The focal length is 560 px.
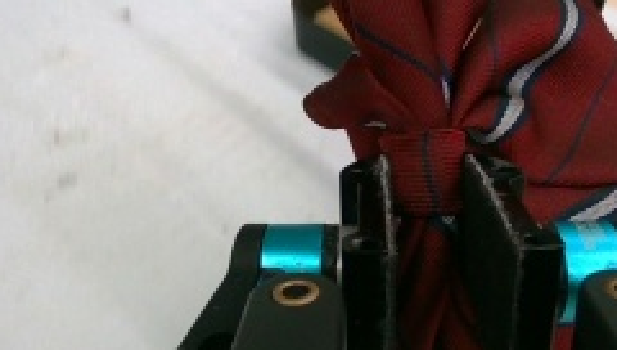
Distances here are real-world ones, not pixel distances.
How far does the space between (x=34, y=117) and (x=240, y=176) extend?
120 millimetres

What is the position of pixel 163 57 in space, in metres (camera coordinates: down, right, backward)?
(-0.069, -0.084, -0.340)

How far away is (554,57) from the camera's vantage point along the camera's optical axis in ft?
0.305

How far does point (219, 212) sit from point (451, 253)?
174 millimetres

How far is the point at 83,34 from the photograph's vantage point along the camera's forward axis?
0.360 metres

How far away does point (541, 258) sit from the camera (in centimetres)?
7.1

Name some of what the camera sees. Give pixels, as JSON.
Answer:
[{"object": "tie", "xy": [469, 68]}]

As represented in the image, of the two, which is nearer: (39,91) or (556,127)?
(556,127)

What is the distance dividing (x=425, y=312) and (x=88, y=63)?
0.297m

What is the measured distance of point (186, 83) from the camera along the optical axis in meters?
0.323

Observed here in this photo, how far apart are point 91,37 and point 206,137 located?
0.122 meters

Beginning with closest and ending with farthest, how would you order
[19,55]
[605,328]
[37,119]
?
1. [605,328]
2. [37,119]
3. [19,55]

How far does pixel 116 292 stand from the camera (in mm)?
235

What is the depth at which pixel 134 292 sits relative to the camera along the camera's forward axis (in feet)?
0.768

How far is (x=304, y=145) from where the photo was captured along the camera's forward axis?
28.7 centimetres

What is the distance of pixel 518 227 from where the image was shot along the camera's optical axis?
0.246ft

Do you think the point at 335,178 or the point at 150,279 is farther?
the point at 335,178

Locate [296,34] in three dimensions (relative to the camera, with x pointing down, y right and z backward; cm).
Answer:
(-8.2, -0.6, -33.2)
